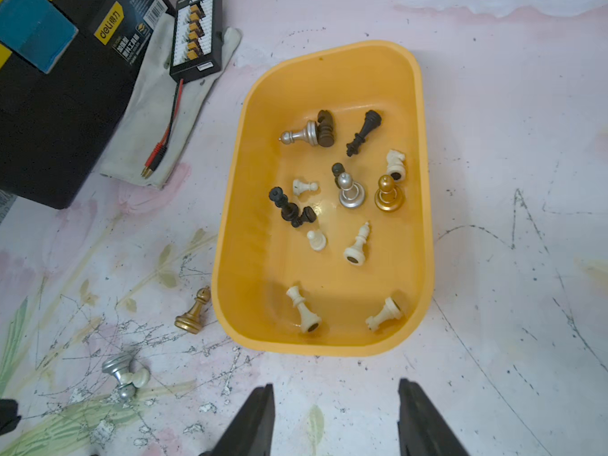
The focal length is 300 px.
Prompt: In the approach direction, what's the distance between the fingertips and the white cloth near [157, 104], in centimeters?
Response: Something like 36.7 cm.

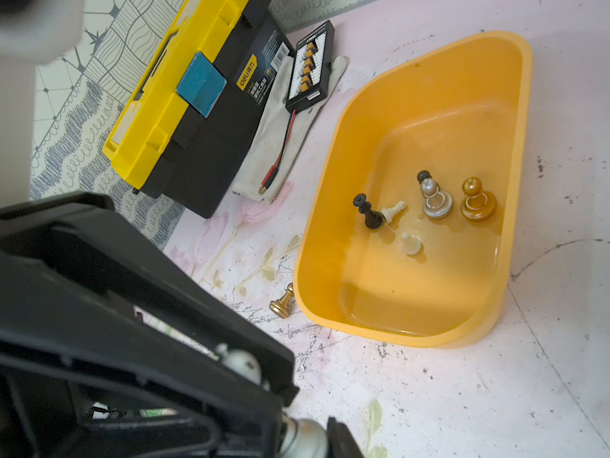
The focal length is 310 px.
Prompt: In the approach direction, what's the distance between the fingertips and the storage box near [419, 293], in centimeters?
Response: Something like 16.7 cm.

